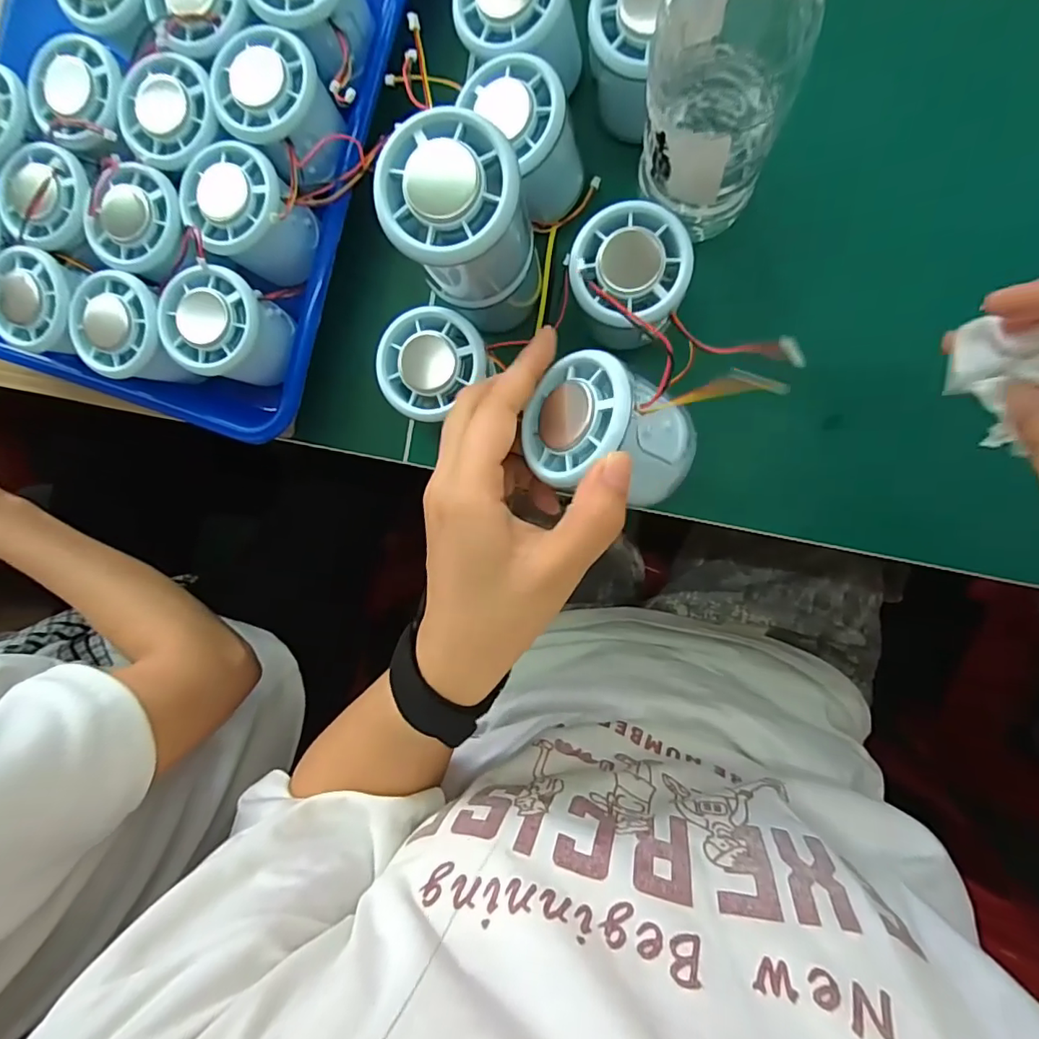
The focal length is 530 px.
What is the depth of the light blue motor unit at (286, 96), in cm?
28.9
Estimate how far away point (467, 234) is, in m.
0.21
